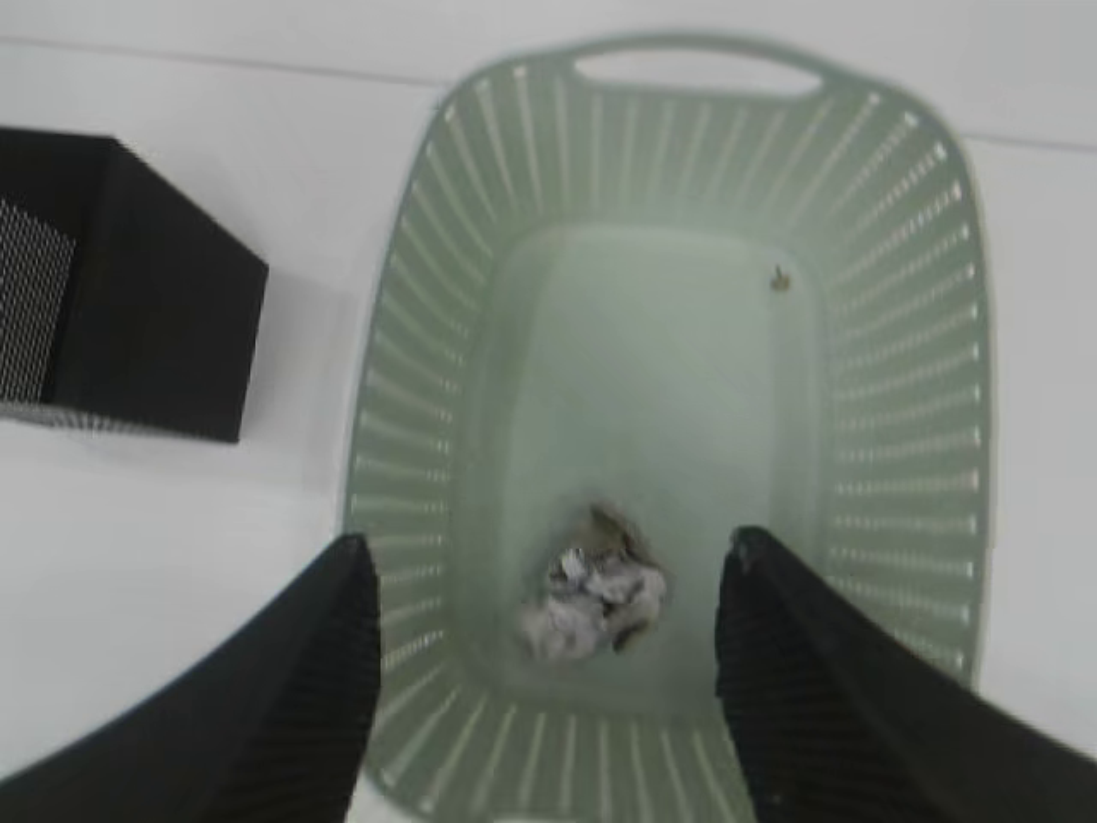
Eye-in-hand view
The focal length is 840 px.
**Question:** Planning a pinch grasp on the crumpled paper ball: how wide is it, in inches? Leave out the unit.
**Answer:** 1.5

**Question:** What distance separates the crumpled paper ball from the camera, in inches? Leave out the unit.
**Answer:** 11.1

